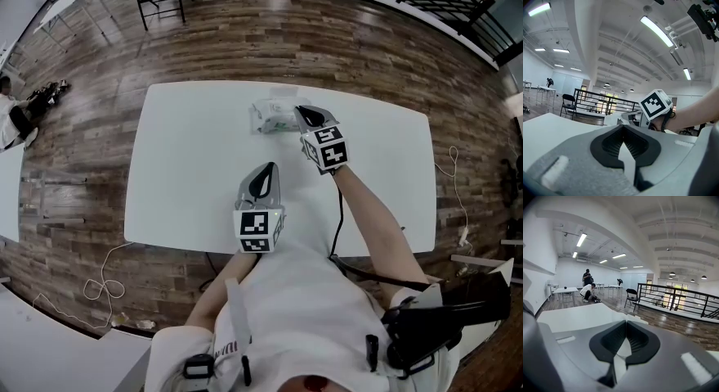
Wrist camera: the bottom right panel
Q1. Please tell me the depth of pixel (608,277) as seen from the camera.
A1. 6.16 meters.

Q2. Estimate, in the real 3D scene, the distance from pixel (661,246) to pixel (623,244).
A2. 3.20 meters.

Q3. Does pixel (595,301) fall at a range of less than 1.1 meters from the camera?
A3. No.

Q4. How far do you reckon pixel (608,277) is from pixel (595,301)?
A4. 4.12 meters.

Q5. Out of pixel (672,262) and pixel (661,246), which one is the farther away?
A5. Pixel (672,262).

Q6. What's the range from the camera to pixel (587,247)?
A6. 3.15 meters.

